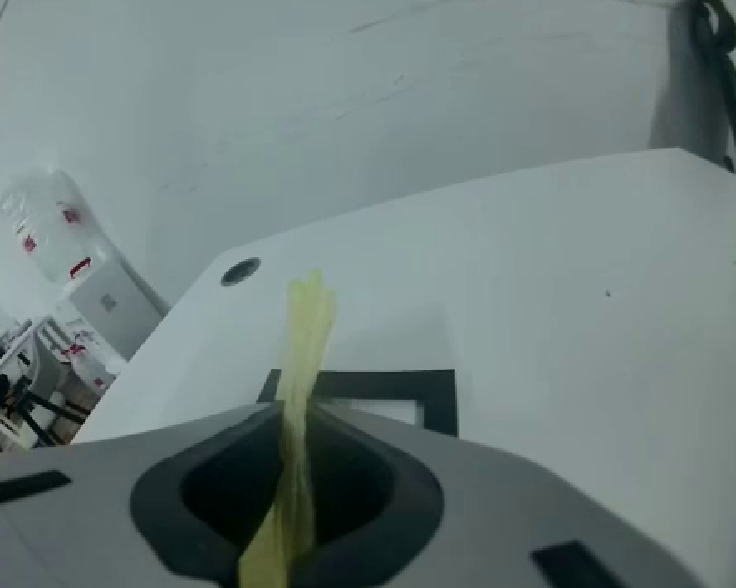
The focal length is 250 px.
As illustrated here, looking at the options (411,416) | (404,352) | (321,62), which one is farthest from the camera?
(321,62)

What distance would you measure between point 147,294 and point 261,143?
2.913 ft

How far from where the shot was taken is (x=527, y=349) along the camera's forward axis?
0.145 m

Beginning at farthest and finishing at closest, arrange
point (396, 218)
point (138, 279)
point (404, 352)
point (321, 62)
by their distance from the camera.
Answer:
point (138, 279) > point (321, 62) > point (396, 218) > point (404, 352)

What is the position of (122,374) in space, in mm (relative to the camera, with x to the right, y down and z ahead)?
(-296, 110, 211)

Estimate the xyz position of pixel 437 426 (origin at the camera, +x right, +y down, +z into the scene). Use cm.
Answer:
(3.5, 6.1, 11.4)

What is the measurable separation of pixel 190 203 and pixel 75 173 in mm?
588

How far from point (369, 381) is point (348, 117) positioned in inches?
22.20

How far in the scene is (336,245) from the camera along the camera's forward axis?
0.311 m

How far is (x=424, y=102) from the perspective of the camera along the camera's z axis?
1.553 ft

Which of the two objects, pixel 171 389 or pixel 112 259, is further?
pixel 112 259

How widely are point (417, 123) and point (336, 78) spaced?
0.666ft

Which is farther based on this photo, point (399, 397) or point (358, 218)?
point (358, 218)

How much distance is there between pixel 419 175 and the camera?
577 mm

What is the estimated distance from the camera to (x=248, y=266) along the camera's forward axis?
13.51 inches

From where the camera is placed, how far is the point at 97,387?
3.536 feet

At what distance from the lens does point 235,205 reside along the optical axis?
0.612 meters

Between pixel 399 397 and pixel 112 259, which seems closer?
pixel 399 397

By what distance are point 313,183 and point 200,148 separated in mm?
329

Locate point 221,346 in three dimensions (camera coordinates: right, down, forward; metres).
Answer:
(-0.140, 0.054, 0.215)

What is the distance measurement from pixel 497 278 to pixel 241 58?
0.659 metres

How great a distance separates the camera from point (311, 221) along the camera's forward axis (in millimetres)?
651

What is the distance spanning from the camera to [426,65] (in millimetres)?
424
